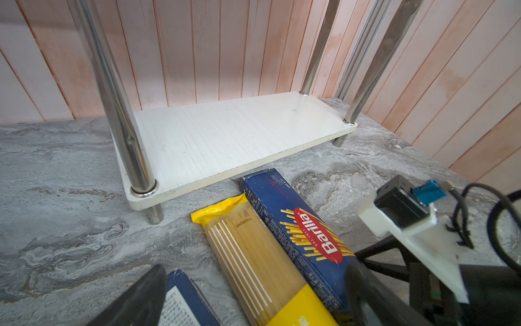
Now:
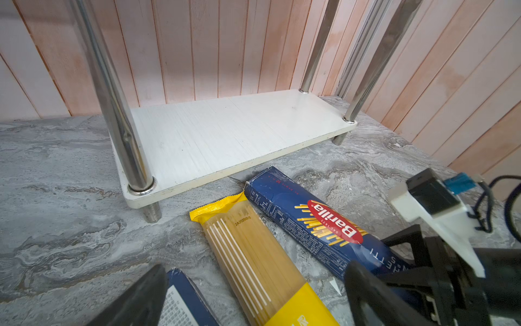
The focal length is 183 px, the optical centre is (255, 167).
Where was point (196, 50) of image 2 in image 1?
[198, 53]
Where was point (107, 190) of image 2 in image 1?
[109, 192]
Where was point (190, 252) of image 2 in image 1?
[192, 253]
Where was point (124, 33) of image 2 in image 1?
[127, 37]
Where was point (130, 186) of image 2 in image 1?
[133, 188]
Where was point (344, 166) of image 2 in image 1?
[345, 167]
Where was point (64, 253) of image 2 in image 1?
[68, 254]
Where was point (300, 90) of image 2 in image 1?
[301, 92]
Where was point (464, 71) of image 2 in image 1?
[464, 73]
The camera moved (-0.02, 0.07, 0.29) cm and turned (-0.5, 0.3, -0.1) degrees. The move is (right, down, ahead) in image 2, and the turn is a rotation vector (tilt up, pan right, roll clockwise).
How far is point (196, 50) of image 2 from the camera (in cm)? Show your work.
Same point in image 1: (198, 53)
Lens distortion: small, but non-square pixels can throw off triangulation
Depth by eye ≈ 46.1 cm
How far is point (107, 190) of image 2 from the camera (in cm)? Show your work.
Same point in image 1: (109, 192)
Lens distortion: small
With the camera's turn undone = (109, 192) rotated by (0.5, -0.3, 0.1) degrees = (108, 190)
Disparity in x = 108 - 107 = 1 px, too small to triangulate
Depth by eye ≈ 28.1 cm
